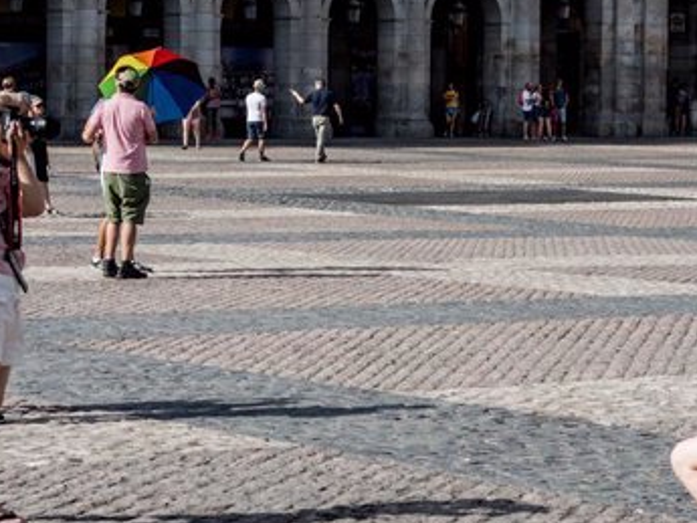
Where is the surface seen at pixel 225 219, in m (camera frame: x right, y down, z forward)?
(-1.33, -0.46, 25.74)

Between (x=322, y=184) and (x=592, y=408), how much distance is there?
2169 centimetres

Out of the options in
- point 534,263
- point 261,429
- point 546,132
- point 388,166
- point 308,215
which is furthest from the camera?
point 546,132

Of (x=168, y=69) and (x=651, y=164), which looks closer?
(x=168, y=69)

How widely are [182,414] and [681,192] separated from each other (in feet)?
70.8

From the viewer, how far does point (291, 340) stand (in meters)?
14.5

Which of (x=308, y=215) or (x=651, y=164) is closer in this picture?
(x=308, y=215)

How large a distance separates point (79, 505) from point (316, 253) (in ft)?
39.5

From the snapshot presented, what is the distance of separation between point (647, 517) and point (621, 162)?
34.2 metres

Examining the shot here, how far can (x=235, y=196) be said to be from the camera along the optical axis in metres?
30.0

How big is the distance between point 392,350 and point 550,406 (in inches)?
95.9

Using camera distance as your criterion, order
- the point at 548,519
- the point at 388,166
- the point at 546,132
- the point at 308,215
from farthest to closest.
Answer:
1. the point at 546,132
2. the point at 388,166
3. the point at 308,215
4. the point at 548,519

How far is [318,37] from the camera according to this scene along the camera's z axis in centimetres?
5370

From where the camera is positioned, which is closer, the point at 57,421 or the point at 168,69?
the point at 57,421

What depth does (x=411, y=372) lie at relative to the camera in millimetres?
13083

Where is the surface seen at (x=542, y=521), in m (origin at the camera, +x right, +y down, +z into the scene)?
(0.72, 0.97, 8.83)

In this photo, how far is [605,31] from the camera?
5858 centimetres

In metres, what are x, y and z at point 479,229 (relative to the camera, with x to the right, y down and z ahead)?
(1.36, -0.33, 24.57)

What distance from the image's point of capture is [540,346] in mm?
14354

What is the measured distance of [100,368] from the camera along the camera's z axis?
1310 centimetres

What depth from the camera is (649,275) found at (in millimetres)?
19264

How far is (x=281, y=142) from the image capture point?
51976mm

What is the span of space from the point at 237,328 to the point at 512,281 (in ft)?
13.1
